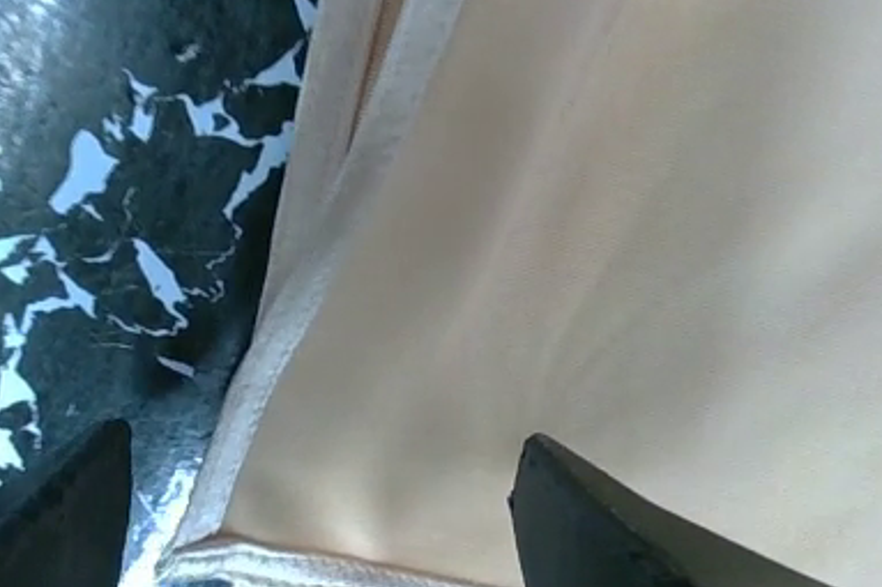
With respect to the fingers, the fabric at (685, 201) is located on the right.
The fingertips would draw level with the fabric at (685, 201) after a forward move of 0.018 m.
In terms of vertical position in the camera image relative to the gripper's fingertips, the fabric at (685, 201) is further up.
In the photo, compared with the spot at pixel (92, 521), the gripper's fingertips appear higher.
